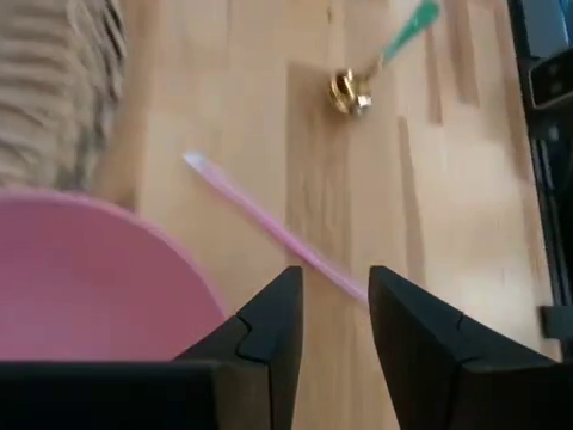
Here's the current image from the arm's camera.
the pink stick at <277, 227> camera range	23.8 cm
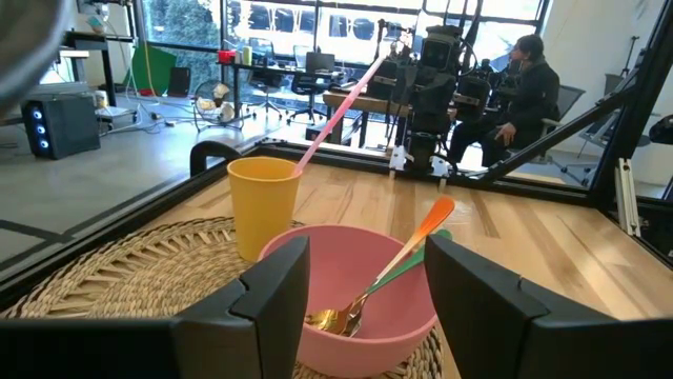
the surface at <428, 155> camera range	72.0 cm
